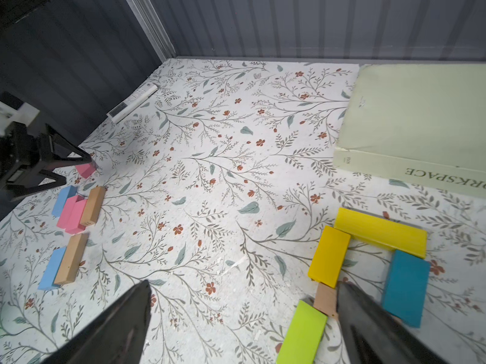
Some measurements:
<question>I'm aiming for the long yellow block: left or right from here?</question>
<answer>right</answer>
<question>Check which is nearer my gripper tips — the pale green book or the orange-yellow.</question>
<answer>orange-yellow</answer>
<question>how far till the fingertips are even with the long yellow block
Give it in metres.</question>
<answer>0.123</answer>
